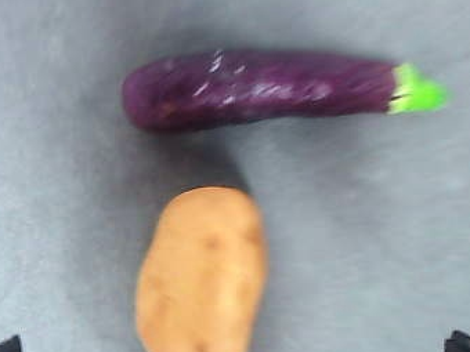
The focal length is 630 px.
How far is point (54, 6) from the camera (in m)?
0.37
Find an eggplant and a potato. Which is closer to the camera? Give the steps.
Eggplant: at (267, 87), depth ≈ 31.7 cm
Potato: at (201, 282), depth ≈ 28.1 cm
Compare the depths: 28.1 < 31.7
Closer: potato
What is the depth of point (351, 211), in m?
0.34
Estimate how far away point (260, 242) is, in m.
0.30
